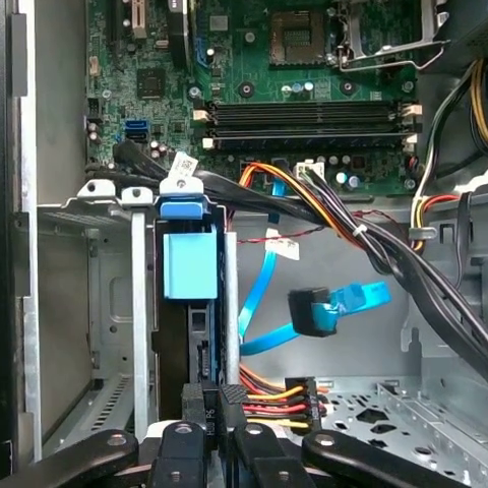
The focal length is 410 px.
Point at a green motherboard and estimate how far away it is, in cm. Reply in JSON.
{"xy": [260, 51], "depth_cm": 29.9}
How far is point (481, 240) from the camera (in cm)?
22.6
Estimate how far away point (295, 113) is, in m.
0.290
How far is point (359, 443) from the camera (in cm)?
10.7
